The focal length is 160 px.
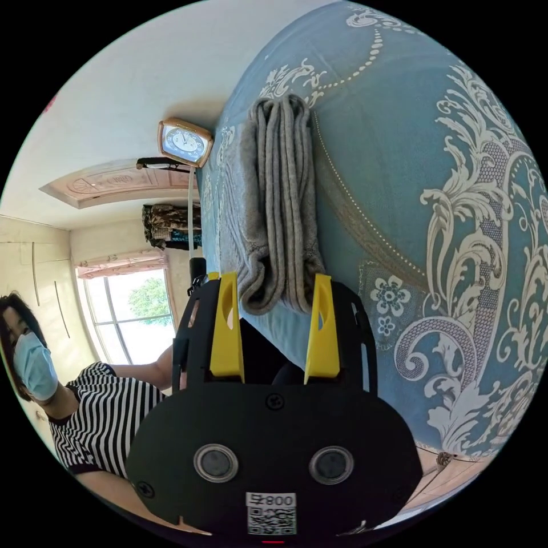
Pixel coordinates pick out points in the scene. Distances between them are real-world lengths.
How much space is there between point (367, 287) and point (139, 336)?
4.28 meters

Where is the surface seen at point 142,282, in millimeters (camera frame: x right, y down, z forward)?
(-2639, 70, 2546)

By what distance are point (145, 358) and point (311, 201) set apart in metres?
4.55

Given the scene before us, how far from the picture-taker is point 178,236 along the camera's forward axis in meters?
2.19

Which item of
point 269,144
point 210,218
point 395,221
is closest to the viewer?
point 395,221

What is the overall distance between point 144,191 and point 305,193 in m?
2.38

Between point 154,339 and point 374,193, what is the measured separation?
4.28 metres

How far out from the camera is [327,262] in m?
0.19

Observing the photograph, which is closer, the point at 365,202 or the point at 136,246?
the point at 365,202

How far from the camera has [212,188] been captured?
0.73 m

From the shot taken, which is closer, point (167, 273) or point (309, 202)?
point (309, 202)

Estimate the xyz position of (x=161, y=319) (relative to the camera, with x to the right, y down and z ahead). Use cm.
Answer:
(-251.2, 89.1, 293.3)

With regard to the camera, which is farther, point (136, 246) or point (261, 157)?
point (136, 246)

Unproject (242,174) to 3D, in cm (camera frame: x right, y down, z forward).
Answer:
(-4.2, -13.3, 17.8)

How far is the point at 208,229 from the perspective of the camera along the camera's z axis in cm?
85.8

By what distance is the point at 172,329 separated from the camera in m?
3.11

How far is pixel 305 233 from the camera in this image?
0.19 metres

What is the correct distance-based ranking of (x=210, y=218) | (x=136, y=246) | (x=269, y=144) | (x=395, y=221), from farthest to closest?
(x=136, y=246)
(x=210, y=218)
(x=269, y=144)
(x=395, y=221)

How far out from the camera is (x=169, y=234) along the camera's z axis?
6.678 ft

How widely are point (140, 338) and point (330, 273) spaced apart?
4.27m

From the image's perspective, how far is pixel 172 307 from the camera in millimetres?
2901

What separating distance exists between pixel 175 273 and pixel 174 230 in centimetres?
105.2

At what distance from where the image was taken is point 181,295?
2.95 m
